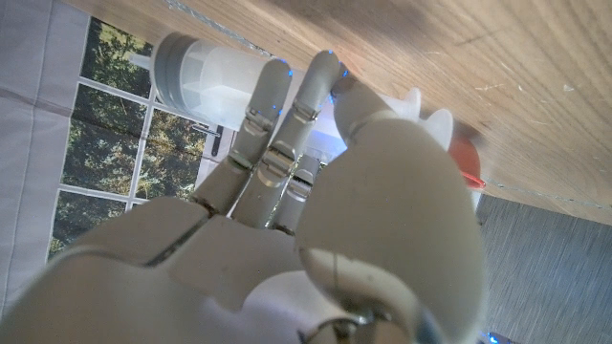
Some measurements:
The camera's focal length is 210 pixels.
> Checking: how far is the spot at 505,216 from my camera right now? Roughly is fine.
156cm
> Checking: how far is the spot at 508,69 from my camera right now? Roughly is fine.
15cm
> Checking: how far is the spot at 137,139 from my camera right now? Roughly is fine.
45cm
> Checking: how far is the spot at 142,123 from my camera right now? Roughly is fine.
45cm
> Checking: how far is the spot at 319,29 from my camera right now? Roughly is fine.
18cm
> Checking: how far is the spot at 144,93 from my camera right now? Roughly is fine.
44cm
